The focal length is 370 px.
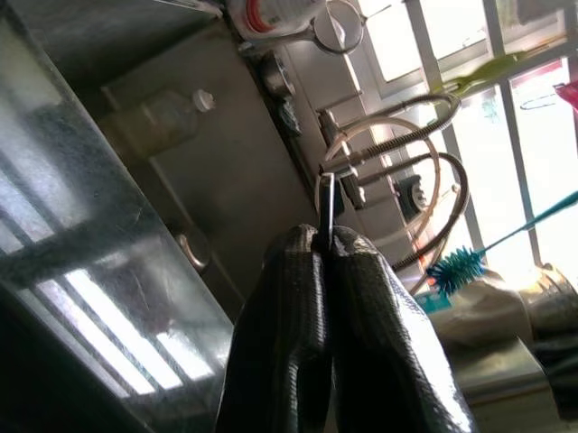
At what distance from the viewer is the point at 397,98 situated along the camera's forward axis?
630 mm

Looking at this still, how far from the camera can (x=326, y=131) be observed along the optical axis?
23.14 inches

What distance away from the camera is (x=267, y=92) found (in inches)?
21.86

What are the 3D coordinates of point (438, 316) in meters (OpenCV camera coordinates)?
(0.265, 0.177, 0.645)

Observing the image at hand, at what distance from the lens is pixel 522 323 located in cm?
62.1

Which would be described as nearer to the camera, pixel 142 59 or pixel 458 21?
pixel 142 59

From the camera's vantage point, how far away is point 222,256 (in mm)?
688

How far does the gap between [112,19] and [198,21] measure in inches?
7.24

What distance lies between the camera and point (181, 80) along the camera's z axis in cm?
54.0

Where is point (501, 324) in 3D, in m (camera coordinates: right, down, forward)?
(0.367, 0.186, 0.624)

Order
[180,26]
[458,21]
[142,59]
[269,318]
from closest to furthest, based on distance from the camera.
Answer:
[269,318], [180,26], [142,59], [458,21]

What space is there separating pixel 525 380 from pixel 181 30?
701mm

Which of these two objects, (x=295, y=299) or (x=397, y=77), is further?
(x=397, y=77)

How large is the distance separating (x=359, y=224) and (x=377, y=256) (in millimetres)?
631

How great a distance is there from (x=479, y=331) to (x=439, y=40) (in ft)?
1.647

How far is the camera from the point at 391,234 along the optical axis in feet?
2.267

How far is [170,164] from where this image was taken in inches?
23.97

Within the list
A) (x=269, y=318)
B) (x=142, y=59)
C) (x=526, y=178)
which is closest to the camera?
(x=269, y=318)

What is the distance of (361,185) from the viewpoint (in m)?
0.627

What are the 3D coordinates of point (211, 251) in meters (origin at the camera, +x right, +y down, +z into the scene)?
(-0.150, 0.064, 0.683)

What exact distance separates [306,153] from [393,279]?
55.2cm

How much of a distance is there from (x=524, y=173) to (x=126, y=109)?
2.321 ft

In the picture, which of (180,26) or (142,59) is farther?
(142,59)
